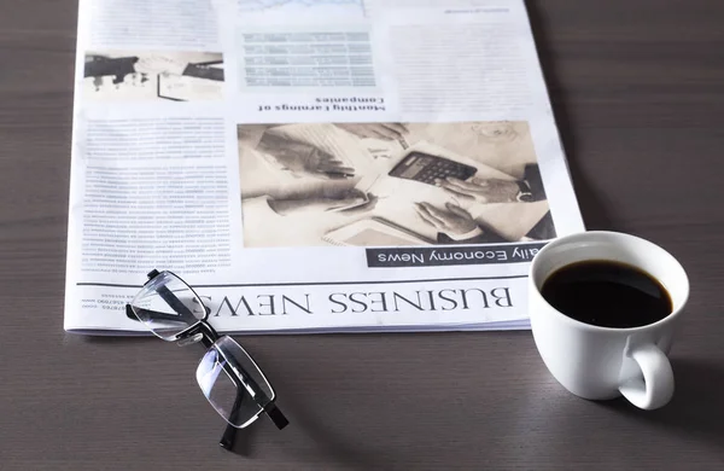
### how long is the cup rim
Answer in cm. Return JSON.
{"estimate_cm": 8.7}

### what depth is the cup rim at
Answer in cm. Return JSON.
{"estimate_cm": 84.0}

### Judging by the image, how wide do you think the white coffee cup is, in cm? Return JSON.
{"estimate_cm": 8.4}

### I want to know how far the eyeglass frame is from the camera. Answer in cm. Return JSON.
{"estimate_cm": 83.3}

